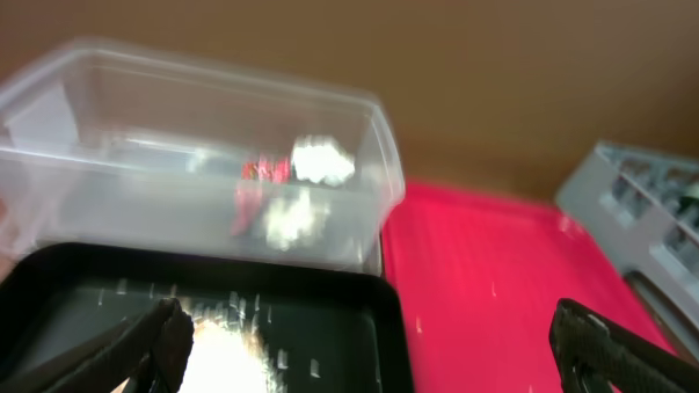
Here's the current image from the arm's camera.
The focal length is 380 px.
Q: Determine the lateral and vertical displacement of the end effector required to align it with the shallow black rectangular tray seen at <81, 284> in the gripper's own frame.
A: 22.0 cm left, then 12.0 cm down
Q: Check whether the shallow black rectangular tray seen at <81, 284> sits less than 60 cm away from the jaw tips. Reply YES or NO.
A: YES
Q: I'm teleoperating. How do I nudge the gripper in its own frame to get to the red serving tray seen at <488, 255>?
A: 13.6 cm right, then 19.4 cm down, then 28.7 cm forward
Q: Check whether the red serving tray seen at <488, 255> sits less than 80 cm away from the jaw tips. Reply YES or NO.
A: YES
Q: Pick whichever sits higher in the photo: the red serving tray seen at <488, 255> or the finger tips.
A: the red serving tray seen at <488, 255>
